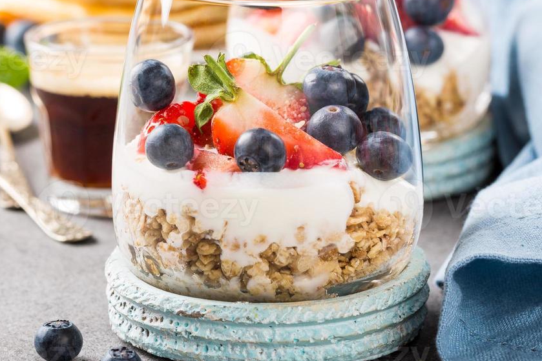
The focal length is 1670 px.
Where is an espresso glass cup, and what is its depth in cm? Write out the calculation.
Position in the image: (87, 100)
Opposite edges: (59, 208), (110, 18)
Span in the image = √((110 - 59)² + (208 - 18)²) = 197 px
Physical span ≈ 7.3 cm
Depth = focal length × physical span / span in the image = 1670 × 7.3 / 197 = 61.9 cm
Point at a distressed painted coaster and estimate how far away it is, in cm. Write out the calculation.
Position in the image: (267, 323)
Opposite edges: (110, 320), (420, 323)
Span in the image = √((420 - 110)² + (323 - 320)²) = 310 px
Physical span ≈ 9.2 cm
Depth = focal length × physical span / span in the image = 1670 × 9.2 / 310 = 49.6 cm
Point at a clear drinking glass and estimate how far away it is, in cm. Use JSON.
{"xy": [269, 134], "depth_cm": 47.6}
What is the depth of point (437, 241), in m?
0.583
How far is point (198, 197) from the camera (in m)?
0.485
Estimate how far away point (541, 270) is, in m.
0.510
